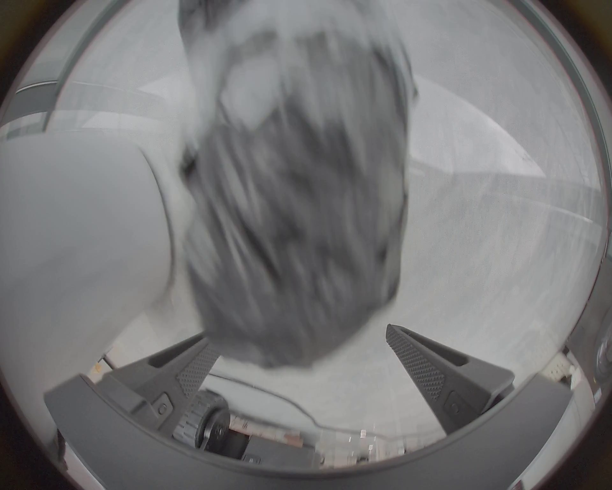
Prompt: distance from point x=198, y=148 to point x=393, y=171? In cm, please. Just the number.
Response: 12.9

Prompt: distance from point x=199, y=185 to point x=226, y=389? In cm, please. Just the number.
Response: 32.3

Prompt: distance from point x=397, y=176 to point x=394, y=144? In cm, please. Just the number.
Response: 2.1

